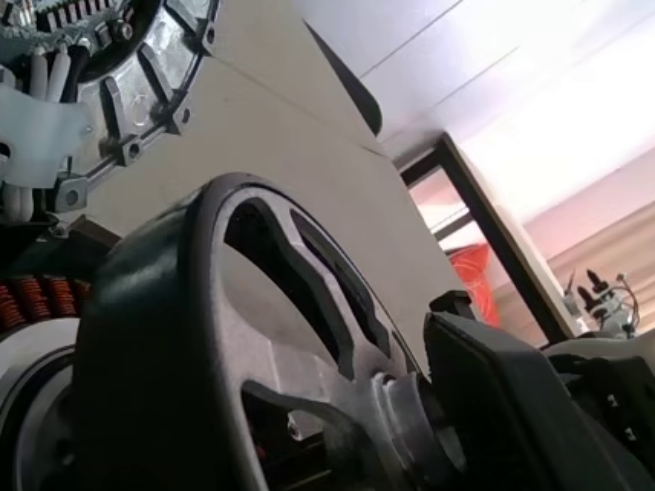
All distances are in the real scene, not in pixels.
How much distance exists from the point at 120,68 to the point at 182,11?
20 mm

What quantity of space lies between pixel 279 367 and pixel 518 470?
0.087ft

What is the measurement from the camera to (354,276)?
0.098 meters

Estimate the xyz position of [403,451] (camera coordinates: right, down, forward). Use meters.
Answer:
(0.009, 0.026, 0.073)

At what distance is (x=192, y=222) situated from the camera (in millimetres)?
64

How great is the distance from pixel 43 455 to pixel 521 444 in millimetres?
68

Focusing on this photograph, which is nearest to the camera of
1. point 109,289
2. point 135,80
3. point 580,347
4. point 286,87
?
point 109,289

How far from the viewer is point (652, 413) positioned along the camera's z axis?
181 millimetres

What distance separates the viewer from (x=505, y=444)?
6.4cm

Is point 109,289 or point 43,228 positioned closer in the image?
point 109,289

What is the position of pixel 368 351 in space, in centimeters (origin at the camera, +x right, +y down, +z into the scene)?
(0.6, 1.5, 8.5)

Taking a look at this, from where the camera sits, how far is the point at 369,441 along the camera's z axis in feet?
0.236

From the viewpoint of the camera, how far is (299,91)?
427 millimetres

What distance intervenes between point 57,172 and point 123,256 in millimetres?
39

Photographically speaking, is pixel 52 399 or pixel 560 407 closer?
pixel 560 407

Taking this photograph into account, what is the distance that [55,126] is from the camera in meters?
0.095

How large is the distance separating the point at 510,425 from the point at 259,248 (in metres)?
0.043

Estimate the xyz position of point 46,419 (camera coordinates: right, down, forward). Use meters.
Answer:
(-0.044, 0.028, 0.090)

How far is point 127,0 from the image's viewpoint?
108mm

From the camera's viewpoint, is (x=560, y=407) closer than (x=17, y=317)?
Yes

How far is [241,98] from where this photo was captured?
12.48 inches

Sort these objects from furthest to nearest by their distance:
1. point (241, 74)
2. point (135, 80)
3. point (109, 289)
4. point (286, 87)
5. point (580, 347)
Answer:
point (286, 87)
point (241, 74)
point (580, 347)
point (135, 80)
point (109, 289)

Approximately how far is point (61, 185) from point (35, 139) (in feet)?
0.034
